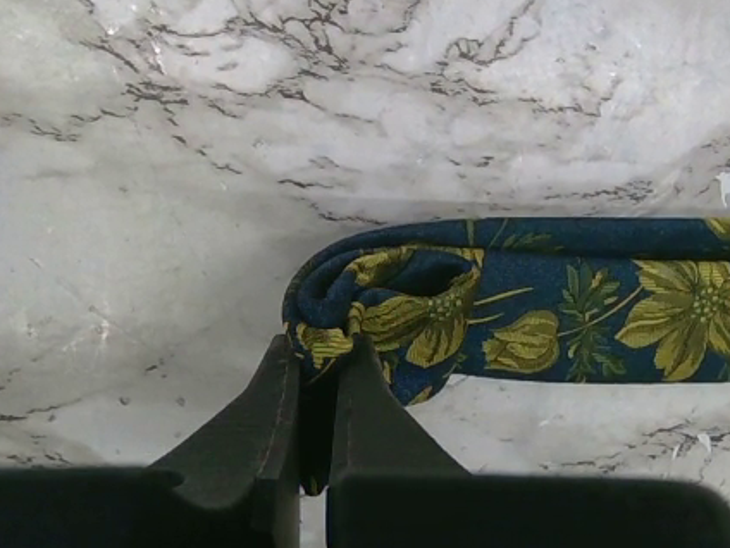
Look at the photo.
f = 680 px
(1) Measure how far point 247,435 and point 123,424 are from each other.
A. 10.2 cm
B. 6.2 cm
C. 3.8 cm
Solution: A
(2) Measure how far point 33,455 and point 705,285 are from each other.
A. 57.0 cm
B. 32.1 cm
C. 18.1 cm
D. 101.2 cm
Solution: C
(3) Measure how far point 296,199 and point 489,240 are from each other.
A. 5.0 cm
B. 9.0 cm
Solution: A
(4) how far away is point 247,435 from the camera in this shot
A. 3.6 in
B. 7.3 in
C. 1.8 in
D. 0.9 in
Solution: A
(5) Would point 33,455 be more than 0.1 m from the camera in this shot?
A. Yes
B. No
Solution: A
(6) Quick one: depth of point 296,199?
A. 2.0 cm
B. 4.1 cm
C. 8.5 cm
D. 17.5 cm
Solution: D
